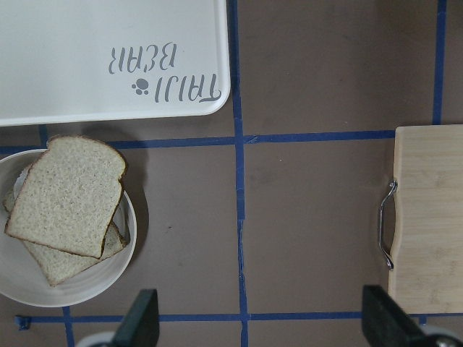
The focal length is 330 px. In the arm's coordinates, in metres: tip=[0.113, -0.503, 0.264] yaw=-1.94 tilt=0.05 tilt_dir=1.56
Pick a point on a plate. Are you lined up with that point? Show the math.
Plate: at (23, 281)
Where the gripper would land: (252, 196)
Gap right in the picture: about -0.308 m
Gap up in the picture: about -0.114 m
Picture right, in the arm's axes = (cos(yaw), sin(yaw)) = (cos(-1.94), sin(-1.94)) = (-0.361, -0.933)
Picture up, in the arm's axes = (-sin(yaw), cos(yaw)) = (0.933, -0.361)
Move = gap right * picture right + gap up * picture up = -0.308 * (-0.361, -0.933) + (-0.114) * (0.933, -0.361) = (0.005, 0.329) m
Target = tip + move = (0.113, -0.503) + (0.005, 0.329) = (0.118, -0.174) m
Length of the move = sqrt(0.005^2 + 0.329^2) = 0.329 m
Lined up (within 0.02 m)? 0.329 >= 0.02, so no
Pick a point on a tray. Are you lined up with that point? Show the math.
Tray: at (82, 61)
Where the gripper would land: (252, 196)
Gap right in the picture: about -0.203 m
Gap up in the picture: about 0.169 m
Picture right, in the arm's axes = (cos(yaw), sin(yaw)) = (cos(-1.94), sin(-1.94)) = (-0.361, -0.933)
Picture up, in the arm's axes = (-sin(yaw), cos(yaw)) = (0.933, -0.361)
Move = gap right * picture right + gap up * picture up = -0.203 * (-0.361, -0.933) + 0.169 * (0.933, -0.361) = (0.231, 0.128) m
Target = tip + move = (0.113, -0.503) + (0.231, 0.128) = (0.344, -0.375) m
Length of the move = sqrt(0.231^2 + 0.128^2) = 0.264 m
Lined up (within 0.02 m)? 0.264 >= 0.02, so no
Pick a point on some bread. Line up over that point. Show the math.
Bread: at (68, 199)
Where the gripper would land: (252, 196)
Gap right in the picture: about -0.215 m
Gap up in the picture: about 0.006 m
Picture right, in the arm's axes = (cos(yaw), sin(yaw)) = (cos(-1.94), sin(-1.94)) = (-0.361, -0.933)
Picture up, in the arm's axes = (-sin(yaw), cos(yaw)) = (0.933, -0.361)
Move = gap right * picture right + gap up * picture up = -0.215 * (-0.361, -0.933) + 0.006 * (0.933, -0.361) = (0.083, 0.198) m
Target = tip + move = (0.113, -0.503) + (0.083, 0.198) = (0.196, -0.305) m
Length of the move = sqrt(0.083^2 + 0.198^2) = 0.215 m
Already lined up (within 0.02 m)? 0.215 >= 0.02, so no
